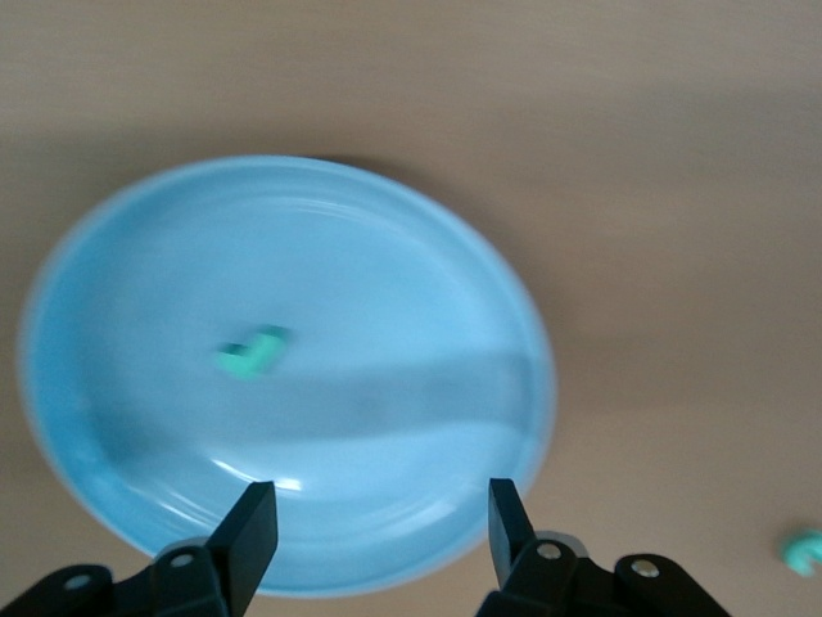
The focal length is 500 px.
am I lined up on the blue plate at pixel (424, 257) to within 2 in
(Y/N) N.
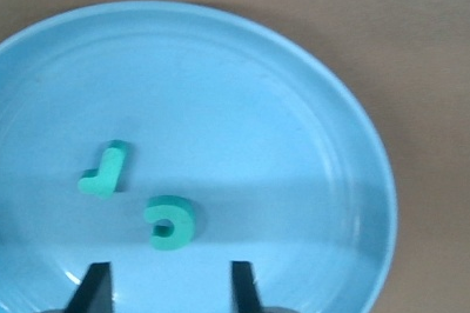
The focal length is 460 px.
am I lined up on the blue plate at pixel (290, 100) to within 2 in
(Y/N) N.
